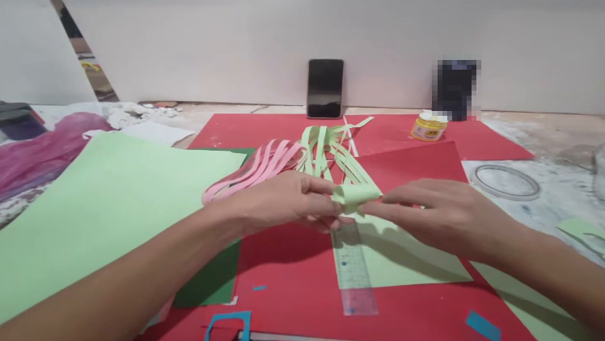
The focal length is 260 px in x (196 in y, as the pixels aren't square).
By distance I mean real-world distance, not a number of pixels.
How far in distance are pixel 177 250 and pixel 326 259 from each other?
14.9cm

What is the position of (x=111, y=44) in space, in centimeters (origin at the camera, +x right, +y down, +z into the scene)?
(-40.9, -35.9, 51.7)

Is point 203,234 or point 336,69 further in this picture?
point 336,69

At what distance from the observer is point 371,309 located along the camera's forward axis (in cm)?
24.4

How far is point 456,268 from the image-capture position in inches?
10.67

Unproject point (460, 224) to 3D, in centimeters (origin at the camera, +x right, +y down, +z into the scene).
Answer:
(11.8, 5.2, 19.6)

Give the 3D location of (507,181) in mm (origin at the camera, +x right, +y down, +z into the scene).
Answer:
(305, 20, 378)

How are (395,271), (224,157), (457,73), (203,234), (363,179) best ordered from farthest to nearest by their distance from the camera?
1. (457,73)
2. (224,157)
3. (363,179)
4. (395,271)
5. (203,234)

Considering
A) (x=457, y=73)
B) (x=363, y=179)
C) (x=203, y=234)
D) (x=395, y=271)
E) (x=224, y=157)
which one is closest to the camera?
(x=203, y=234)

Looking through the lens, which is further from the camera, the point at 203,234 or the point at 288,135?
the point at 288,135

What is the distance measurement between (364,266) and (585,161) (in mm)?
468

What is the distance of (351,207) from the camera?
0.877 ft

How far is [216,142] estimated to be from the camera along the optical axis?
0.478m

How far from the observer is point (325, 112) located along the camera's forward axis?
54.3 centimetres

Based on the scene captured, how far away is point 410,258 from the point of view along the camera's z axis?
28.1cm

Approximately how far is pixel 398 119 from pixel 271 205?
44.6cm

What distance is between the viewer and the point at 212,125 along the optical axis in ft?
1.752

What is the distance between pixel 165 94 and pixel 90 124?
0.733ft

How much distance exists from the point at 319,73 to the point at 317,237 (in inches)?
16.57

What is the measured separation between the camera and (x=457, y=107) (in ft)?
1.683

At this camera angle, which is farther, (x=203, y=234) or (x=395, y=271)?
(x=395, y=271)

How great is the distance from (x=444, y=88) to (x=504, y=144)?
18.4 cm

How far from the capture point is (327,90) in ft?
1.729
